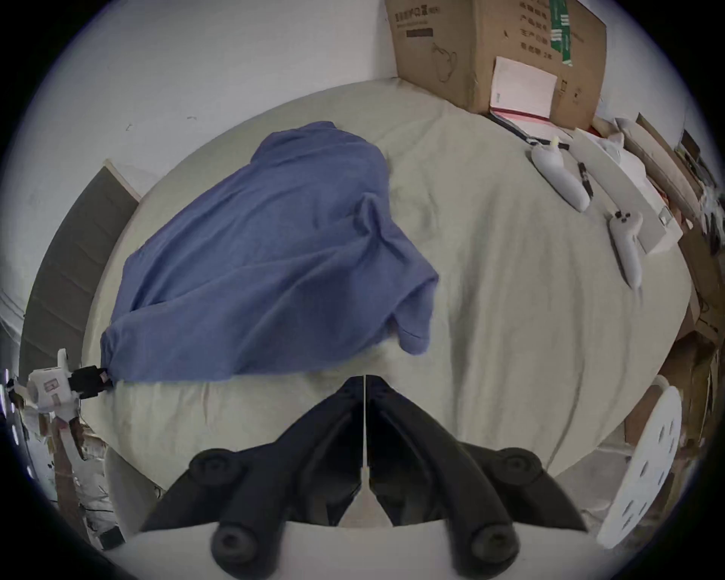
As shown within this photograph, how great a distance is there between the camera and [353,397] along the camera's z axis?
0.085 m

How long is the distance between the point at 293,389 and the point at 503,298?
18.7cm

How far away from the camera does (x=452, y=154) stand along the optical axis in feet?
0.827

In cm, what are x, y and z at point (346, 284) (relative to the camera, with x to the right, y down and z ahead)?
(-1.2, -0.4, 16.2)

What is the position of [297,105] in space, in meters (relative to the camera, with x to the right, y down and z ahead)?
(-0.224, -0.639, 0.541)

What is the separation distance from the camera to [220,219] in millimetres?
279

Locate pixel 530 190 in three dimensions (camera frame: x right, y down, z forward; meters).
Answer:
(0.220, -0.130, 0.204)

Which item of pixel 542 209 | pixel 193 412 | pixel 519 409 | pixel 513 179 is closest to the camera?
pixel 519 409

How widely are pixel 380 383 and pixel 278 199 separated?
0.264 meters

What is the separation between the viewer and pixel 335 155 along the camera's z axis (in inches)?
10.48

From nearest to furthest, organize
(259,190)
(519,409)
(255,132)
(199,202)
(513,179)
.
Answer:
(519,409), (513,179), (259,190), (199,202), (255,132)

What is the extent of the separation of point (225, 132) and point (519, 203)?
1083mm

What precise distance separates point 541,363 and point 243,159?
23.63 inches

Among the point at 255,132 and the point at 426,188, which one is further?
the point at 255,132

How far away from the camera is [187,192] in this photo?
39.5cm

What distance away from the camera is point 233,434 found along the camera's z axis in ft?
0.461

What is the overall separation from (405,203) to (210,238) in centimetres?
27.5

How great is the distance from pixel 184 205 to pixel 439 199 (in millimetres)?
525

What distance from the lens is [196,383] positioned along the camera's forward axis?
161mm

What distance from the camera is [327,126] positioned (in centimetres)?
33.0

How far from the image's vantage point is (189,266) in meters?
0.247

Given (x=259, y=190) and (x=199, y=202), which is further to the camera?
(x=199, y=202)

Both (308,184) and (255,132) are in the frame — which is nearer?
(308,184)
